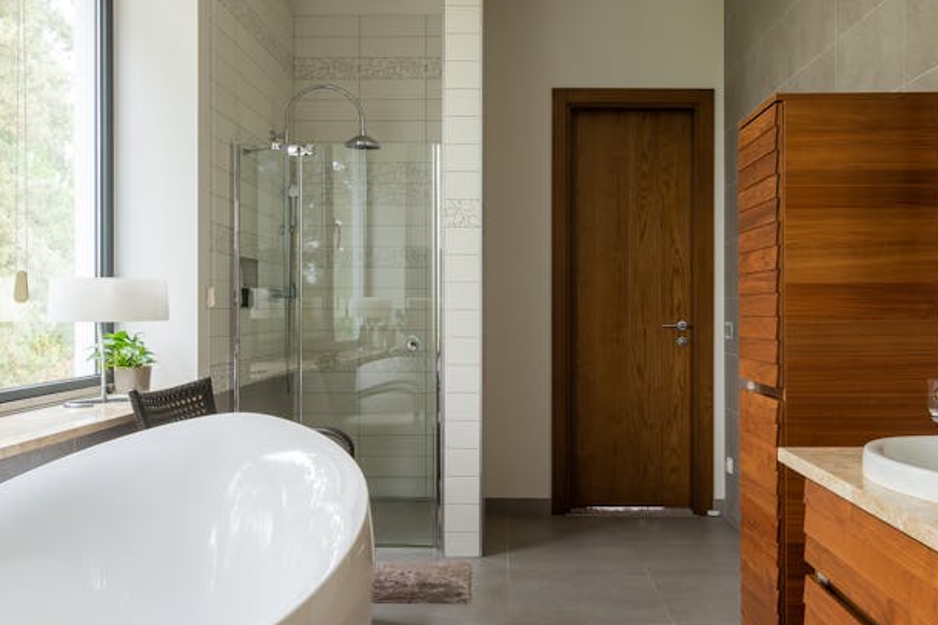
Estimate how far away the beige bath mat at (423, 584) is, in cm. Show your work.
Opposite edges: (373, 581), (473, 581)
Actual size ≈ 36.8 cm
Size in the image = 473 − 373 = 100 px
Focal length ≈ 850 px
Depth = focal length × actual size / size in the image = 850 × 36.8 / 100 = 312.8 cm
